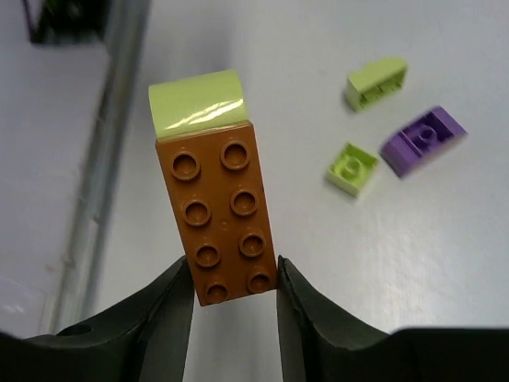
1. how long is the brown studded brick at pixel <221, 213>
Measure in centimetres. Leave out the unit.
6.0
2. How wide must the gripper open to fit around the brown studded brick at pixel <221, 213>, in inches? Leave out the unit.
1.2
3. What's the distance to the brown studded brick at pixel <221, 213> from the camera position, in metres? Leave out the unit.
0.125
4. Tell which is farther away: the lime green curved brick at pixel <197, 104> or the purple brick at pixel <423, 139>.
purple brick
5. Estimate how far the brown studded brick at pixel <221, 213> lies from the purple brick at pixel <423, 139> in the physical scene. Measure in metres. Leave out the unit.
0.233
